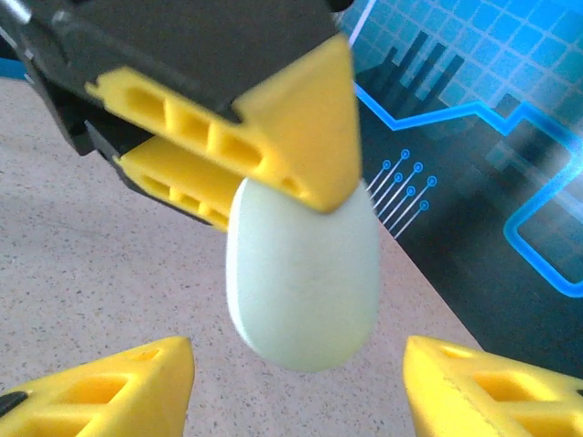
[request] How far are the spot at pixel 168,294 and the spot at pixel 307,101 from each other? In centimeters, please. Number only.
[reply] 35.2
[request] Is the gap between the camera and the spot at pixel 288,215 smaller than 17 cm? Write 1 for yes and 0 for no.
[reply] 1
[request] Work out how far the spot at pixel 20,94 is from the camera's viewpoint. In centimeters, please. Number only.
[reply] 51.3
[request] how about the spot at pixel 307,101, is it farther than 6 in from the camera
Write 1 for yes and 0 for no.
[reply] 0
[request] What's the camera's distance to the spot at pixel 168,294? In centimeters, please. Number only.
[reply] 38.2
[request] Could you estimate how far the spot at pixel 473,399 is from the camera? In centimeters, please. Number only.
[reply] 6.0
